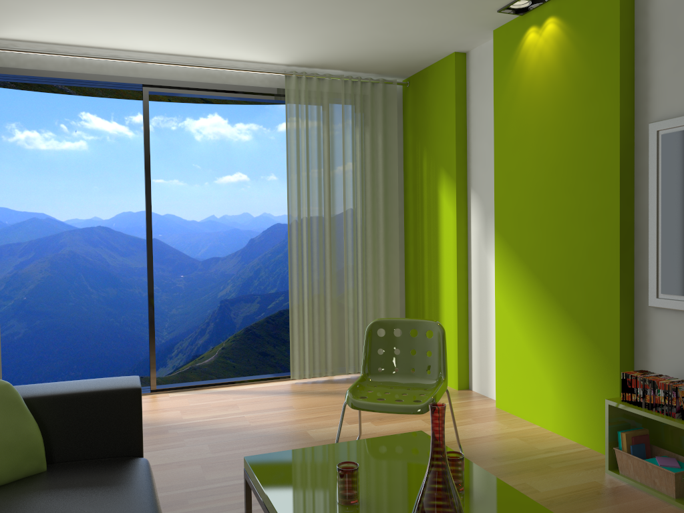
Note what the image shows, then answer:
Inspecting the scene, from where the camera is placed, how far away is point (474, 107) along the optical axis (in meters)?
4.52

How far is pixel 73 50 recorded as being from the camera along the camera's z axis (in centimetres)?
439

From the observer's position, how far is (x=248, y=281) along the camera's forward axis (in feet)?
36.2

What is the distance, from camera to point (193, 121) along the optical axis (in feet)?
35.3

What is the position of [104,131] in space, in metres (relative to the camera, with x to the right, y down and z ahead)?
(-4.10, -2.16, 10.23)

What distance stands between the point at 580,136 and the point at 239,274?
8362 mm

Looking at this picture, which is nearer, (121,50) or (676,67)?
(676,67)

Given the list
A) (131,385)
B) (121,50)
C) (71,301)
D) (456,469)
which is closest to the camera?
(456,469)

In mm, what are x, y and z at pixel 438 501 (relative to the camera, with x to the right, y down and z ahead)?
(266, 676, 1631)

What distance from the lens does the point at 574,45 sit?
134 inches

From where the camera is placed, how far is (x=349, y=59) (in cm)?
472

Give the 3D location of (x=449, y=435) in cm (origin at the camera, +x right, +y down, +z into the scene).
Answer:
(66, 109, 362)

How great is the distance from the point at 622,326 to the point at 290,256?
2675 millimetres

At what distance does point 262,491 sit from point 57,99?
9.63 meters

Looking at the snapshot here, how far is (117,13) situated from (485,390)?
11.9 feet

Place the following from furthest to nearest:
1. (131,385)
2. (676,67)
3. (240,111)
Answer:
(240,111) > (676,67) > (131,385)

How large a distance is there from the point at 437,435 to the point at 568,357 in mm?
2133

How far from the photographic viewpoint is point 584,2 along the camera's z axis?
331cm

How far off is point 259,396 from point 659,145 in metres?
3.20

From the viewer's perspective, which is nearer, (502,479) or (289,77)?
(502,479)

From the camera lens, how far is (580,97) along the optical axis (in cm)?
336

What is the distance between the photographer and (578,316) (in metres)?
3.41

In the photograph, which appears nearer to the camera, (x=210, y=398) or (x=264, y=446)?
(x=264, y=446)
